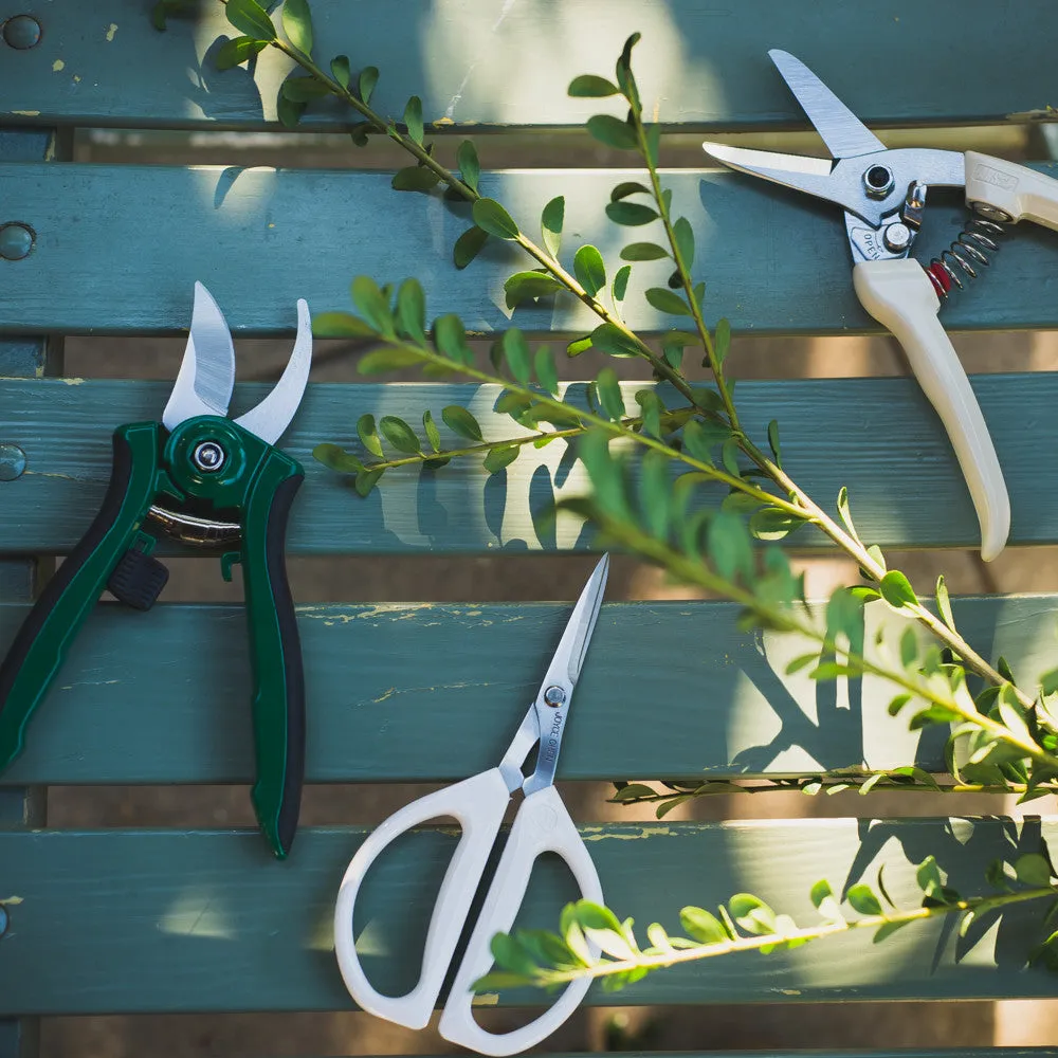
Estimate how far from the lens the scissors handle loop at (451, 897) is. Roughly 51.1 cm
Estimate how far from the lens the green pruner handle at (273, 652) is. Roughly 50.7 cm
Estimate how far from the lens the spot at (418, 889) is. Roughly 53.0 cm
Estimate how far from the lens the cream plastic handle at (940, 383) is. Roughly 54.0 cm
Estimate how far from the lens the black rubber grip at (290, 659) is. Roughly 50.9 cm
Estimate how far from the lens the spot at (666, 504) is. Roughly 35.9 cm
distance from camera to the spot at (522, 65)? Roughly 56.2 cm
